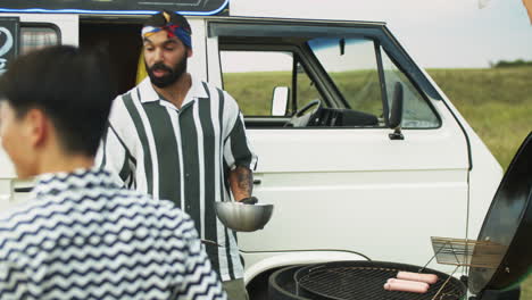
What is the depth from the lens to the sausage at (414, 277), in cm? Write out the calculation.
Edge pixels: (397, 273), (437, 280)
Actual span parallel to the image plane: about 18.6 cm
Span in pixels = sqrt((437 - 397)^2 + (280 - 273)^2) = 41 px
Focal length: about 760 px
Distance = focal length * actual span / span in pixels = 760 * 18.6 / 41 = 344.8 cm
